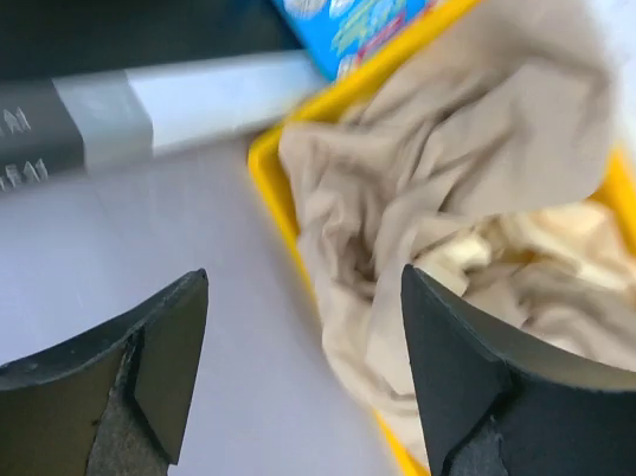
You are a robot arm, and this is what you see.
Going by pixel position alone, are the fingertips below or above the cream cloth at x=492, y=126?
Below
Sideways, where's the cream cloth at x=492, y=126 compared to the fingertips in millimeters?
Right by 103 millimetres
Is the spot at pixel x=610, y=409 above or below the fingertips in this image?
Below
